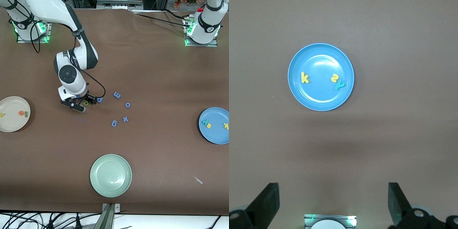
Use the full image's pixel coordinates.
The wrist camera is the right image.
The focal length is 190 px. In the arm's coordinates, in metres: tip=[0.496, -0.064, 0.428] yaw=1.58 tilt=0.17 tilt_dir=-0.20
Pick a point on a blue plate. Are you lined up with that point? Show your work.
Blue plate: at (320, 97)
Going straight down, the gripper lands at: (347, 101)
Offset right in the image ~ -0.083 m
Offset up in the image ~ 0.014 m
Image right, in the arm's axes = (cos(yaw), sin(yaw)) = (cos(1.58), sin(1.58)) = (-0.009, 1.000)
Image up, in the arm's axes = (-sin(yaw), cos(yaw)) = (-1.000, -0.009)
Move = offset right * image right + offset up * image up = -0.083 * (-0.009, 1.000) + 0.014 * (-1.000, -0.009) = (-0.013, -0.083) m
Target = tip + move = (0.496, -0.064) + (-0.013, -0.083) = (0.483, -0.147) m
Length of the move = sqrt((-0.013)**2 + (-0.083)**2) = 0.084 m
Lined up (within 0.02 m)? 0.084 >= 0.02, so no
